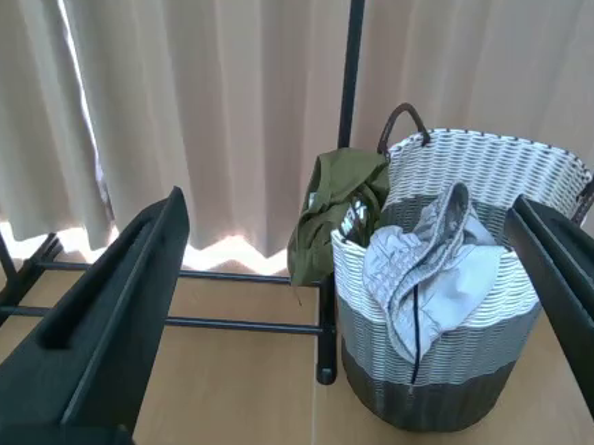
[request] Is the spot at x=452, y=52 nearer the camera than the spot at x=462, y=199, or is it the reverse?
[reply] It's the spot at x=462, y=199.
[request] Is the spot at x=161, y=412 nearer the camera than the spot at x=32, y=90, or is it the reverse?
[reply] It's the spot at x=161, y=412.
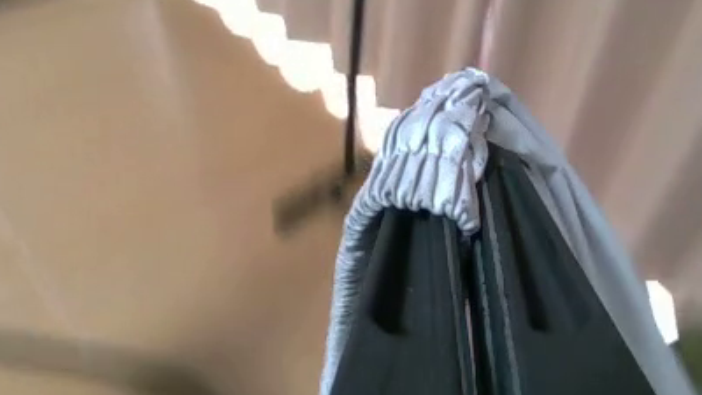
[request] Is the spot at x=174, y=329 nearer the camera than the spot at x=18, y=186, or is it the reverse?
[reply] It's the spot at x=174, y=329.
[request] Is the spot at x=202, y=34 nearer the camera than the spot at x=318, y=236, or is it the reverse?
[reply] It's the spot at x=318, y=236.
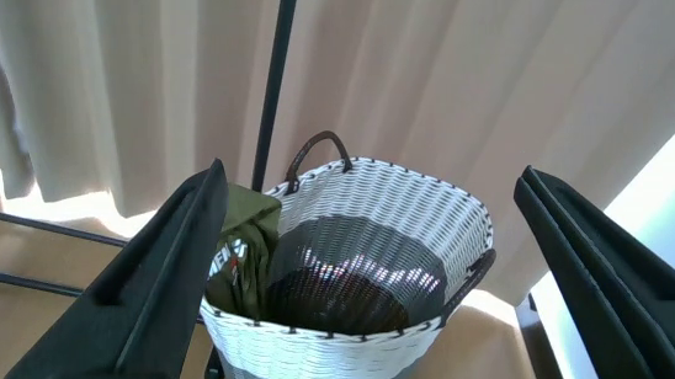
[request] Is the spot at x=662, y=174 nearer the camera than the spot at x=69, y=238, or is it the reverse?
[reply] It's the spot at x=662, y=174.
